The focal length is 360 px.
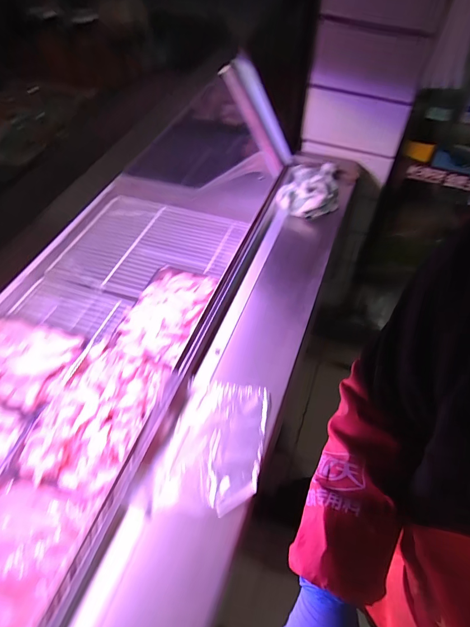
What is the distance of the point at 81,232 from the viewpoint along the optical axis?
4.339ft

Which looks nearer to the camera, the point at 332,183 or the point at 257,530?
the point at 332,183

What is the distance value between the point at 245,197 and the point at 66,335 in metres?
0.833

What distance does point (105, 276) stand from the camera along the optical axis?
1.285 meters

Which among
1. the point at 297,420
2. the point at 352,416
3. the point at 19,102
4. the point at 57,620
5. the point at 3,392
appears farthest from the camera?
the point at 297,420

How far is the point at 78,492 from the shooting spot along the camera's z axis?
790 mm

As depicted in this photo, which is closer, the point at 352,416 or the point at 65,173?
the point at 352,416

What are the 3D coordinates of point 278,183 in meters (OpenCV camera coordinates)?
(0.131, -0.371, 1.055)

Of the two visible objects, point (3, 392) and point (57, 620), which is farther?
point (3, 392)

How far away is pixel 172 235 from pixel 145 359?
0.562 meters

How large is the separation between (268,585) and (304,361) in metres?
0.821

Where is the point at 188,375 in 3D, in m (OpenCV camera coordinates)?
(-0.087, 0.123, 0.692)

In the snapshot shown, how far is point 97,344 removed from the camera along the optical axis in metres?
1.081

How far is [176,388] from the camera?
0.657m

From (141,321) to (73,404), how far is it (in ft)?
1.025

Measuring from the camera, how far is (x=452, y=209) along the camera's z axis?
4.618 feet

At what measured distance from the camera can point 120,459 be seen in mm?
840

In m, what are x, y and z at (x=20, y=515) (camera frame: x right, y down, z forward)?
(-0.461, 0.443, 0.787)

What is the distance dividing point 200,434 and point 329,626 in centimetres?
37.2

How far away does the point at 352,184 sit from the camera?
1109 millimetres

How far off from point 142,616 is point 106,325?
783 millimetres

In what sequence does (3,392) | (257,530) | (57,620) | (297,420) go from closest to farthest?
(57,620), (3,392), (257,530), (297,420)

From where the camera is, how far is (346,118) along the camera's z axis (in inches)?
40.78
